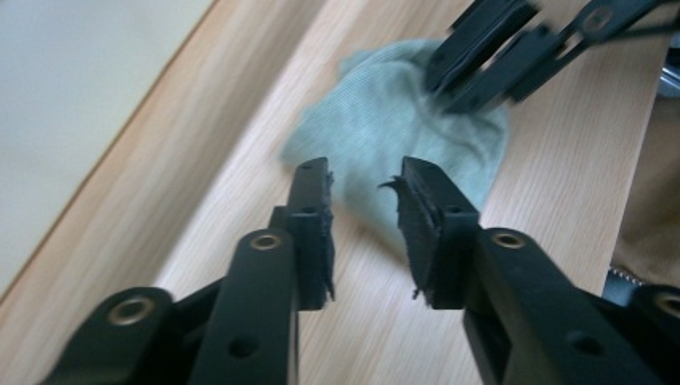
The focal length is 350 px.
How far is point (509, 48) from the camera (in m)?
0.103
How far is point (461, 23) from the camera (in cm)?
11.2
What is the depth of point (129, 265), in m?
0.132
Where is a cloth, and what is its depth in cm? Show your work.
Pixel: (377, 129)
Endpoints: (337, 82), (484, 202)
Size in pixels = sqrt((484 - 337)**2 + (202 - 82)**2) = 190 px
Real size ~ 7.4 cm
Distance from the camera = focal length * real size / size in pixels = 350 * 7.4 / 190 = 13.6 cm
